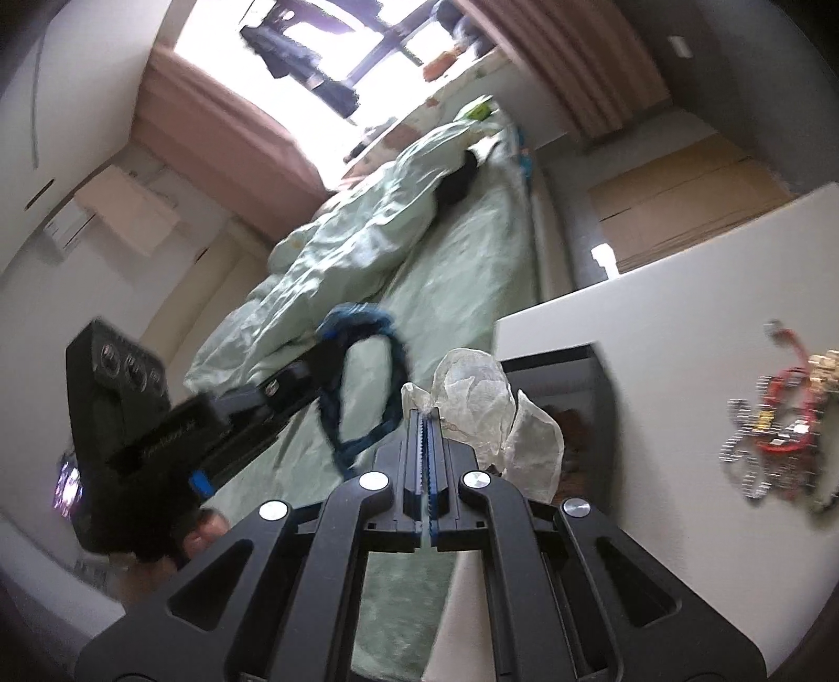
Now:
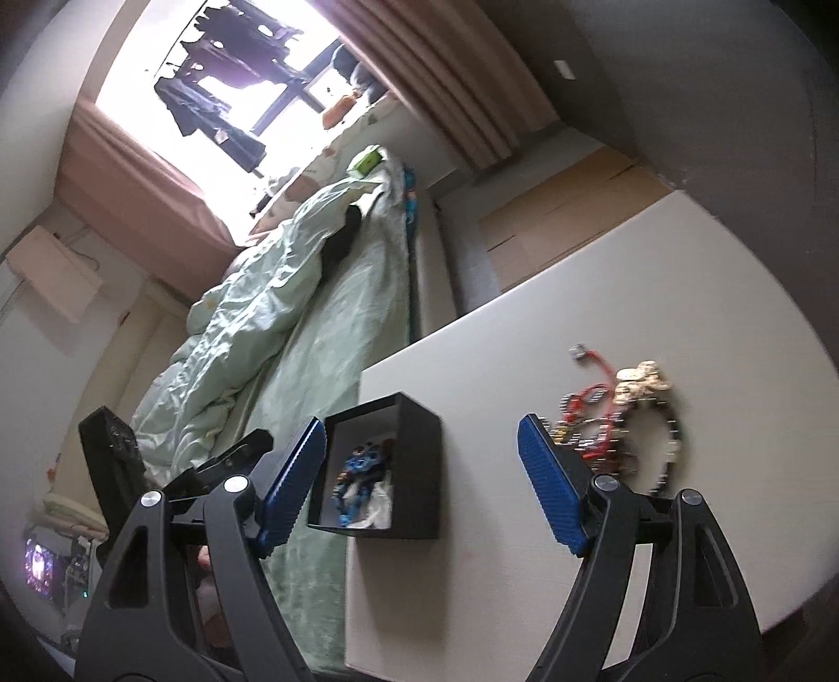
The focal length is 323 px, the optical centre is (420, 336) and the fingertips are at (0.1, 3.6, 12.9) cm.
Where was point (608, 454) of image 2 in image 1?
[808, 449]
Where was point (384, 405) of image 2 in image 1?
[565, 358]
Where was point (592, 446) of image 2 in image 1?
[792, 438]
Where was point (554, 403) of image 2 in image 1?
[751, 383]
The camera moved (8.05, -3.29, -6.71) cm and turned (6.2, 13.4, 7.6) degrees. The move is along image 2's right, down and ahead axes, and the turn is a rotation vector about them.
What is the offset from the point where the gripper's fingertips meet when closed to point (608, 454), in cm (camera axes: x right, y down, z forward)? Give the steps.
Match in image 1: (808, 449)
Lens distortion: too large to triangulate
Depth ≈ 17.2 cm
Right of the camera ≈ 12.1 cm
Down from the camera ≈ 7.6 cm
From the fingertips = (right, down, depth) - fingertips = (12.1, 7.6, 17.2) - (0.1, 3.6, 12.9) = (12.0, 4.0, 4.3) cm
Between the fingers? no
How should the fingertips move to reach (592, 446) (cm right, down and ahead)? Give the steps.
Match in image 1: (792, 438)
Lens distortion: too large to triangulate
Depth ≈ 18.8 cm
Right of the camera ≈ 11.7 cm
Down from the camera ≈ 7.5 cm
From the fingertips = (right, down, depth) - fingertips = (11.7, 7.5, 18.8) - (0.1, 3.6, 12.9) = (11.6, 3.9, 5.9) cm
Between the fingers? no
